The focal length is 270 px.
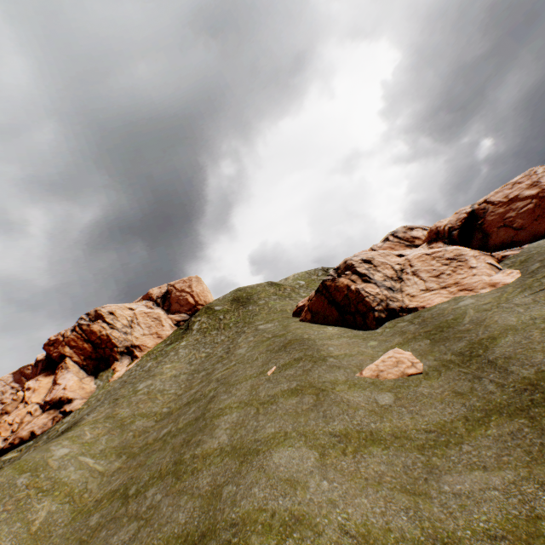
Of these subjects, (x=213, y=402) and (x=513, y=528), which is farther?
(x=213, y=402)

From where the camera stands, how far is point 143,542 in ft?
29.3

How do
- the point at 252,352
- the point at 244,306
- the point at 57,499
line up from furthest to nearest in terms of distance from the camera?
the point at 244,306, the point at 252,352, the point at 57,499

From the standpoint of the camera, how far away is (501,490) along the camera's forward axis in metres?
6.56

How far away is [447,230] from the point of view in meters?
24.4

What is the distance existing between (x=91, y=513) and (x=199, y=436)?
5497mm

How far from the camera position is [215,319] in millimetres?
39031

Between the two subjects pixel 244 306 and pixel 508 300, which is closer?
pixel 508 300

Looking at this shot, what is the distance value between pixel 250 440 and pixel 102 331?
38.9m

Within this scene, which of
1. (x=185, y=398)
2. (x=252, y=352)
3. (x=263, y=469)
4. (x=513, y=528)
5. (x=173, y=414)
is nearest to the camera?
(x=513, y=528)

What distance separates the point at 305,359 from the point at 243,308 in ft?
75.9

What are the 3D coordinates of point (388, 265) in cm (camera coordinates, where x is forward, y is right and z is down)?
(2412, 1029, -64)

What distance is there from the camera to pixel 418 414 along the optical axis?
9969 mm

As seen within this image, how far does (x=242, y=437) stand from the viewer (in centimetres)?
1180

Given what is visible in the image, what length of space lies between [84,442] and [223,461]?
1321cm

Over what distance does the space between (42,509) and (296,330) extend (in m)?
17.6

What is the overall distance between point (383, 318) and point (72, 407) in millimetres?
34872

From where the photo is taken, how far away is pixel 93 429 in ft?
64.7

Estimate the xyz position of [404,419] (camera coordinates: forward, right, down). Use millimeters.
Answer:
(10008, 4863, 5395)

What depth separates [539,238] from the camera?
1867cm

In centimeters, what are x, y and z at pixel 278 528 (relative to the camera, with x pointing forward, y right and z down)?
(717, 15, 673)

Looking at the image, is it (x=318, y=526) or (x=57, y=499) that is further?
(x=57, y=499)

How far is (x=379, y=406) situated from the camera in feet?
36.3
